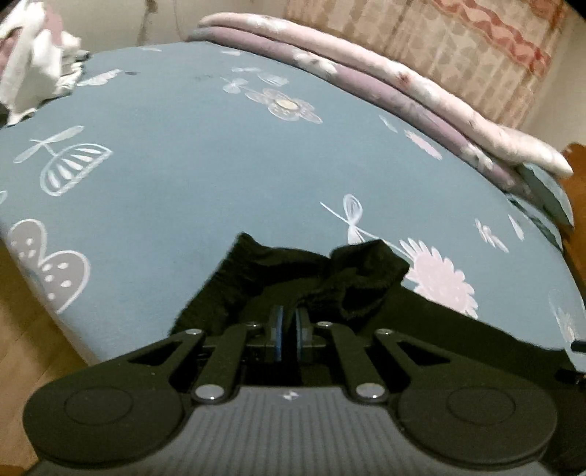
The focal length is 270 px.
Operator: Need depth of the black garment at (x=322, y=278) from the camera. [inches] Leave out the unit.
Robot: 8.7
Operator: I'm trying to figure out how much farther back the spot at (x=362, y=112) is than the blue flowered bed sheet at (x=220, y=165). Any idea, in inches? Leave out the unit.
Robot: 16.1
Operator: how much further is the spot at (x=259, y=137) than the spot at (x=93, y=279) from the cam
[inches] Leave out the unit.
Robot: 8.7
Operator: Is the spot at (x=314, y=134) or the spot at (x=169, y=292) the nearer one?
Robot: spot at (x=169, y=292)
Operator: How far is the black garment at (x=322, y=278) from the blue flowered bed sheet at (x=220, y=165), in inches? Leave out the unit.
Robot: 7.5
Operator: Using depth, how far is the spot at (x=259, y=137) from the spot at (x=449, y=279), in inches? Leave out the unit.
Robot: 13.5
